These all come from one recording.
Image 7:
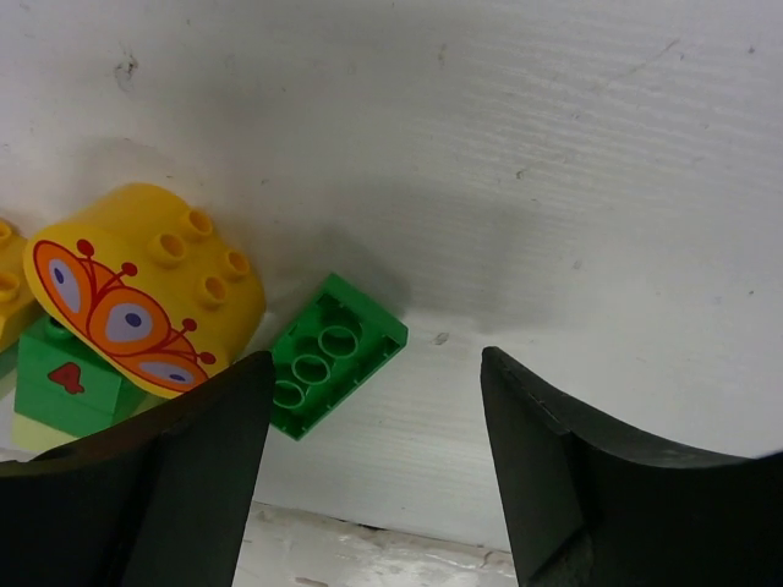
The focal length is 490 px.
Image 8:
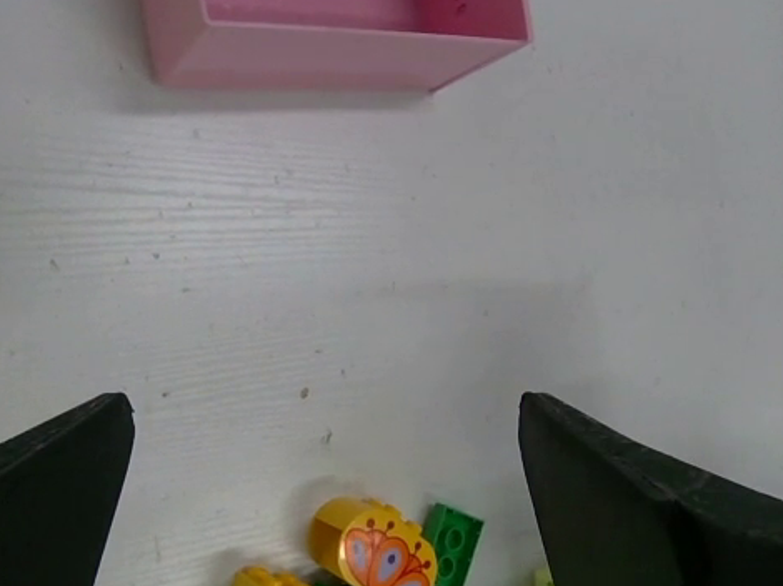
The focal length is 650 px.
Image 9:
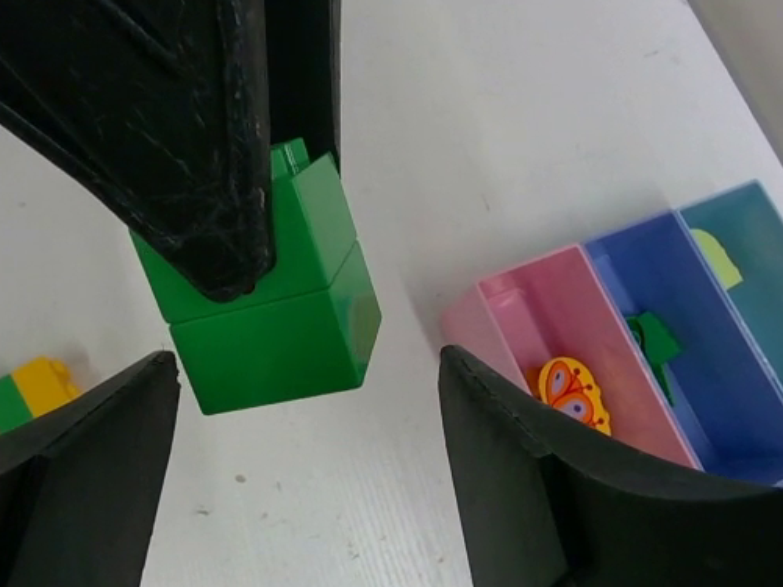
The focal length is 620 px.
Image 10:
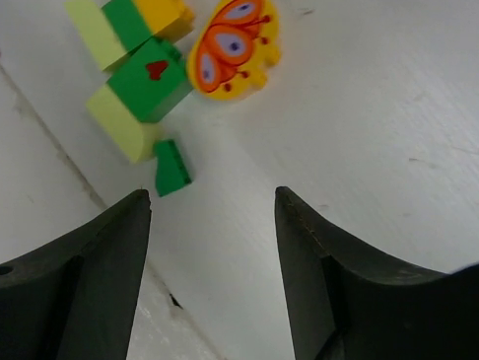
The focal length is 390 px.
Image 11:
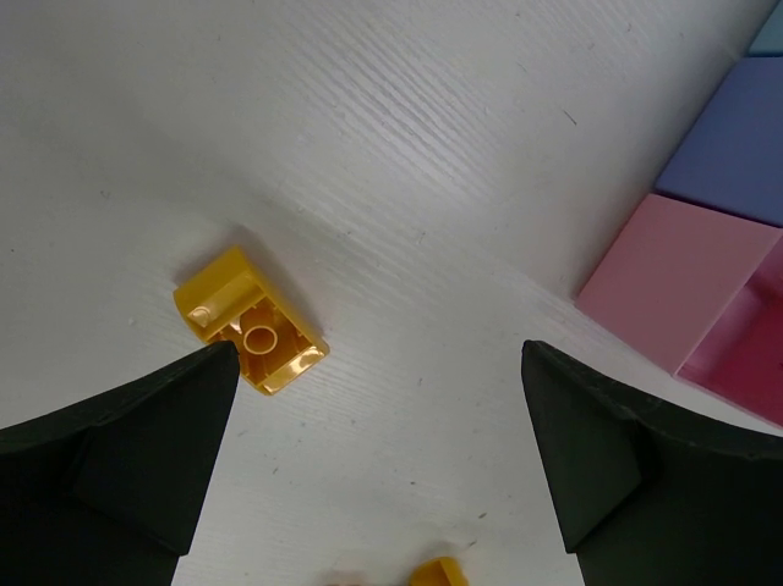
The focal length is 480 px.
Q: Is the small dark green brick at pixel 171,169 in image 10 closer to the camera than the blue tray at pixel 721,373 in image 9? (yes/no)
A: Yes.
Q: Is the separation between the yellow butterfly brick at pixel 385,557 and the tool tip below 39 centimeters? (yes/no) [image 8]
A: Yes.
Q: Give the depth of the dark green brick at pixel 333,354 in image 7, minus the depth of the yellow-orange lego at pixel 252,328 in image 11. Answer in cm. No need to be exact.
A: -3 centimeters.
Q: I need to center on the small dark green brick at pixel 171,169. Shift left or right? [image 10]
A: Left.
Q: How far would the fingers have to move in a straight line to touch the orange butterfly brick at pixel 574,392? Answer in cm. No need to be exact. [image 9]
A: 27 centimeters.
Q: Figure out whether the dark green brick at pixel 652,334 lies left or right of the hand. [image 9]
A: Right.
